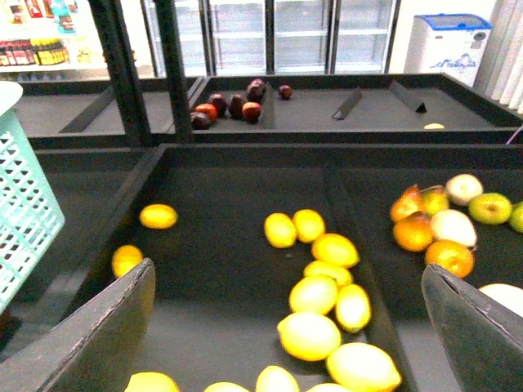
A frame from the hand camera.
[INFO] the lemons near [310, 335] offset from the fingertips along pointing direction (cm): 22.8
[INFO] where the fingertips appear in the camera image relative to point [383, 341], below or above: above
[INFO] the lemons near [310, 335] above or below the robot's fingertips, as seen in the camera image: below
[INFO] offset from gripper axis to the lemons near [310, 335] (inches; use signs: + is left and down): [-2.4, 13.0]
